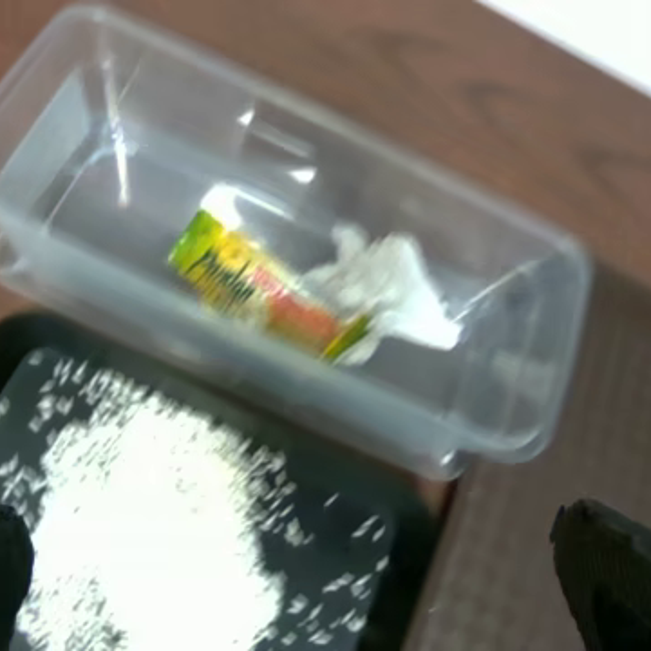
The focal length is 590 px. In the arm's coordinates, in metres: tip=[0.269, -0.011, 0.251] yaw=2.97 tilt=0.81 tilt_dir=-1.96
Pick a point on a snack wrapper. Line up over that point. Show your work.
Snack wrapper: at (250, 288)
Going straight down, the gripper lands at: (184, 527)
Offset right in the picture ≈ 0.030 m
Offset up in the picture ≈ 0.143 m
Picture right, in the arm's axes = (cos(yaw), sin(yaw)) = (cos(2.97), sin(2.97)) = (-0.985, 0.171)
Picture up, in the arm's axes = (-sin(yaw), cos(yaw)) = (-0.171, -0.985)
Move = offset right × picture right + offset up × picture up = 0.030 × (-0.985, 0.171) + 0.143 × (-0.171, -0.985) = (-0.054, -0.136) m
Target = tip + move = (0.269, -0.011) + (-0.054, -0.136) = (0.215, -0.147) m
Distance to move = √((-0.054)² + (-0.136)²) = 0.146 m
Lined up before moving (within 0.02 m)? 0.146 ≥ 0.02, so no
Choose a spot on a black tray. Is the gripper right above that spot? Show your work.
Black tray: at (330, 471)
Going straight down, the gripper lands at: (184, 527)
Offset right in the picture ≈ 0.086 m
Offset up in the picture ≈ 0.034 m
Picture right, in the arm's axes = (cos(yaw), sin(yaw)) = (cos(2.97), sin(2.97)) = (-0.985, 0.171)
Picture up, in the arm's axes = (-sin(yaw), cos(yaw)) = (-0.171, -0.985)
Move = offset right × picture right + offset up × picture up = 0.086 × (-0.985, 0.171) + 0.034 × (-0.171, -0.985) = (-0.091, -0.019) m
Target = tip + move = (0.269, -0.011) + (-0.091, -0.019) = (0.178, -0.030) m
Distance to move = √((-0.091)² + (-0.019)²) = 0.093 m
Lined up (within 0.02 m)? 0.093 ≥ 0.02, so no
